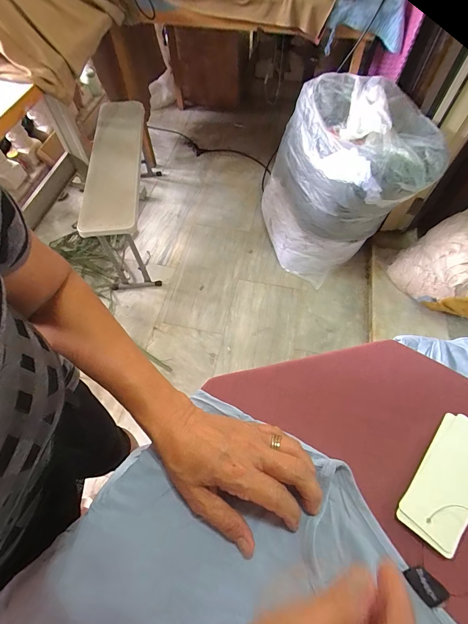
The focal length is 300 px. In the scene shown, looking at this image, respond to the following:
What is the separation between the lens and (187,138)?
1.886 metres

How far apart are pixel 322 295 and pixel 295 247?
25.3 cm

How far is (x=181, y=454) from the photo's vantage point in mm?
264

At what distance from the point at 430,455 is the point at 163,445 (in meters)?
0.250

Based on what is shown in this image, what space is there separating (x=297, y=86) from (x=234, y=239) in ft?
4.478

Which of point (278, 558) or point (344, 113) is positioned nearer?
point (278, 558)

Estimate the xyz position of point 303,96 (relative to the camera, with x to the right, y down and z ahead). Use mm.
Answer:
(242, -750, 1058)

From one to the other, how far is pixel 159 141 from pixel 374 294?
5.166 ft

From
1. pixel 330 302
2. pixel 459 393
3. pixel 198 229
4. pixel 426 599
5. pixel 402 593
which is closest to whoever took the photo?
pixel 402 593

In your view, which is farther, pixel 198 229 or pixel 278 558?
pixel 198 229

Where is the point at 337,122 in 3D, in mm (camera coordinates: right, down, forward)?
(369, -672, 1078)

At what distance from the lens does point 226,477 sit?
24.5cm

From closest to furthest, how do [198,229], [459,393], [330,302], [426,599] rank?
[426,599] < [459,393] < [330,302] < [198,229]

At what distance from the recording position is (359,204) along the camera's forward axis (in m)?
1.075

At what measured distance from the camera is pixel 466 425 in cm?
30.2

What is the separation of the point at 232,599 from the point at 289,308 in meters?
1.174

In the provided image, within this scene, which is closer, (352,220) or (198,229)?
(352,220)

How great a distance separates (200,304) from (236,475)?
116.3 cm

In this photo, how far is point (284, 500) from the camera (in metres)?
0.248

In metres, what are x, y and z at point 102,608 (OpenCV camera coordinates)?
(-0.108, 0.242, 0.248)

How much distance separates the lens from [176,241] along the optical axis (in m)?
1.555

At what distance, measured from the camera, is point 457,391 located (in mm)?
322

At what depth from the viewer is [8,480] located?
188 mm
